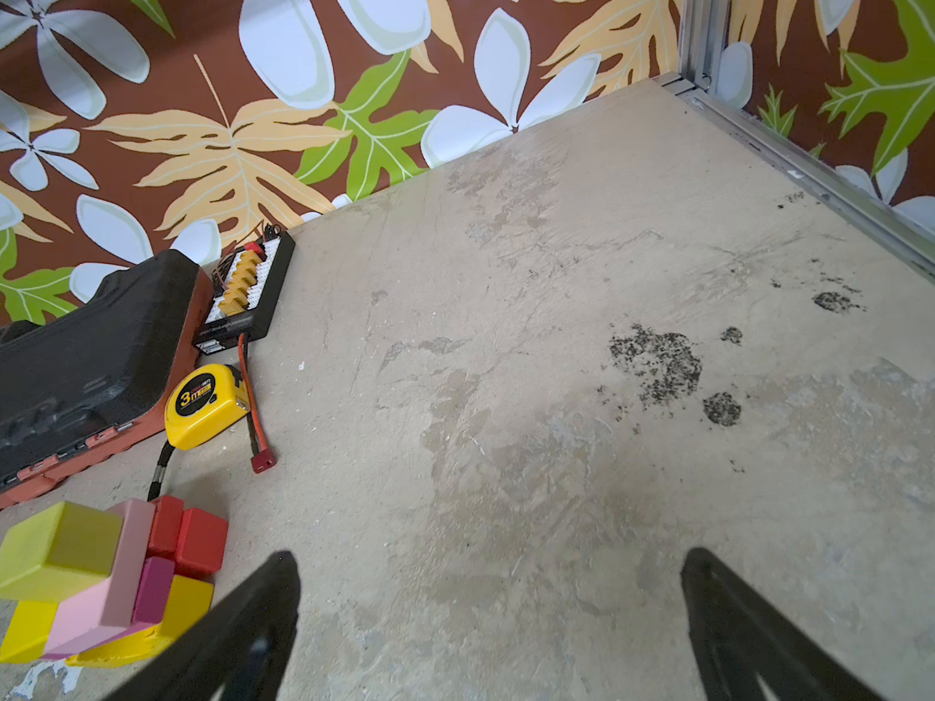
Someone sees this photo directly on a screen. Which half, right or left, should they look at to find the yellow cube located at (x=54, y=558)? left
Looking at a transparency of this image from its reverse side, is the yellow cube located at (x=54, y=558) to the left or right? right
